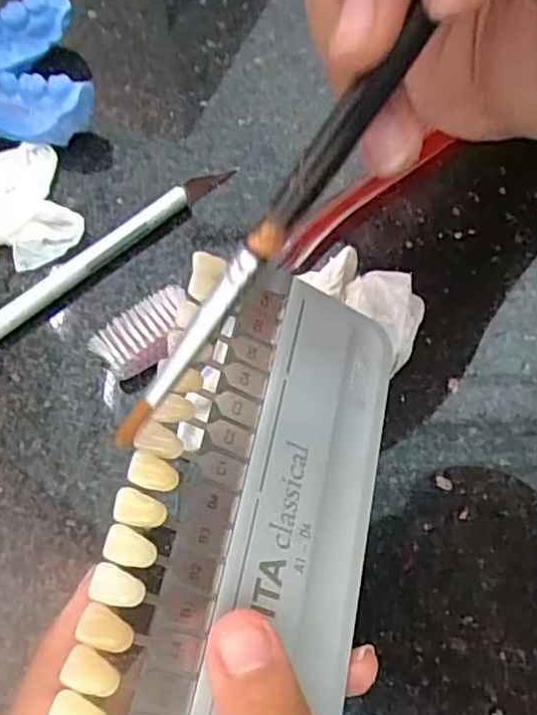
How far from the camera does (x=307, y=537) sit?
16.2cm

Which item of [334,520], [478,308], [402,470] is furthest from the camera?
[478,308]

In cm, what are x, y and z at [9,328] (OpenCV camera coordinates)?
(-9.2, -1.0, 23.3)

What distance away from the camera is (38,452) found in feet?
0.71

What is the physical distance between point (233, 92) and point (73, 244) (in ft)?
0.32

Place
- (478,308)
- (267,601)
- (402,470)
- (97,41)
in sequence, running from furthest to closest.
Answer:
(97,41) → (478,308) → (402,470) → (267,601)

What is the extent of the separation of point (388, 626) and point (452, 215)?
0.15 m

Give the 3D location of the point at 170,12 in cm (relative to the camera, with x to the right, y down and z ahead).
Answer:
(-4.5, -15.6, 31.1)

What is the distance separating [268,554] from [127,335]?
99 millimetres

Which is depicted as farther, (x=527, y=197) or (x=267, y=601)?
(x=527, y=197)

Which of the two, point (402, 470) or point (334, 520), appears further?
point (402, 470)

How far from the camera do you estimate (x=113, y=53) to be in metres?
0.30

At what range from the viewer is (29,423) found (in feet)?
0.72

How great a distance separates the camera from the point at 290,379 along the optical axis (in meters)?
0.18

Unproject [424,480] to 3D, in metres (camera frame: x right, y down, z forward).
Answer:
(0.050, 0.040, 0.209)

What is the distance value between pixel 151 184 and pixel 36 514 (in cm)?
13.5

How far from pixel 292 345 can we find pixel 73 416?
8.6cm

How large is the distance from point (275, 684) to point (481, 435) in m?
0.12

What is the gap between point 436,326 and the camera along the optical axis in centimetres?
23.4

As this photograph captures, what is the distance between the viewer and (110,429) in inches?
8.64

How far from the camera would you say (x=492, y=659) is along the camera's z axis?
18.5 cm

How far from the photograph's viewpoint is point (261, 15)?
304 mm

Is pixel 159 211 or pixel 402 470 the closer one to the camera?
pixel 402 470
